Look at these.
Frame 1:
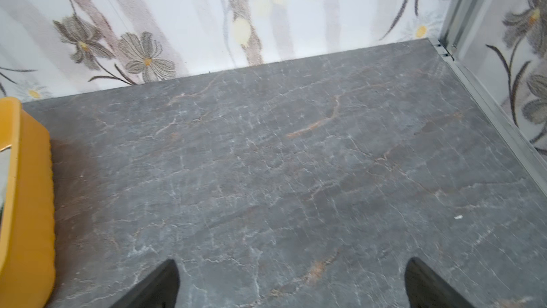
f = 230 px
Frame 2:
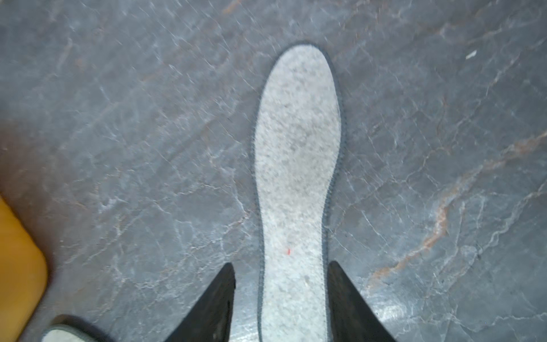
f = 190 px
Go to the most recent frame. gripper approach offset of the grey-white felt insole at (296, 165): 3in
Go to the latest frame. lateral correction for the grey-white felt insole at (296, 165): Right
